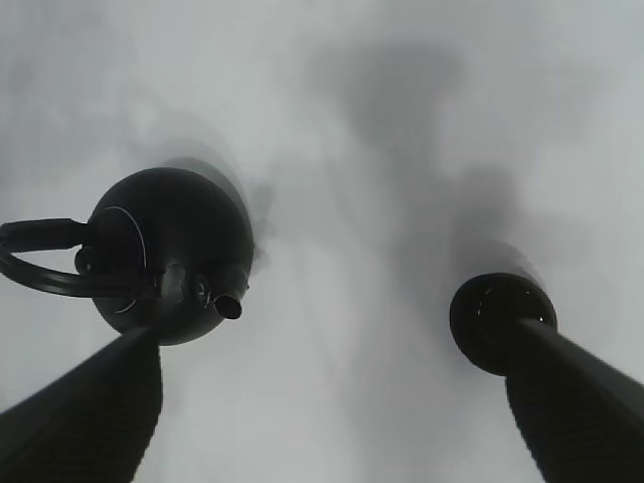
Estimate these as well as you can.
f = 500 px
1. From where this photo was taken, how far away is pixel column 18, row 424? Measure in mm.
approx. 78 mm
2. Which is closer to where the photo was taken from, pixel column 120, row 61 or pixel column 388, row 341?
pixel column 388, row 341
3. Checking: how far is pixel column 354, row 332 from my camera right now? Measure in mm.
approx. 326 mm
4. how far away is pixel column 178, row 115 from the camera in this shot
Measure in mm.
approx. 396 mm
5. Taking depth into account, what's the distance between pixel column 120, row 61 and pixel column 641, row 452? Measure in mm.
approx. 447 mm
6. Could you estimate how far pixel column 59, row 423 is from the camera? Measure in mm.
approx. 79 mm
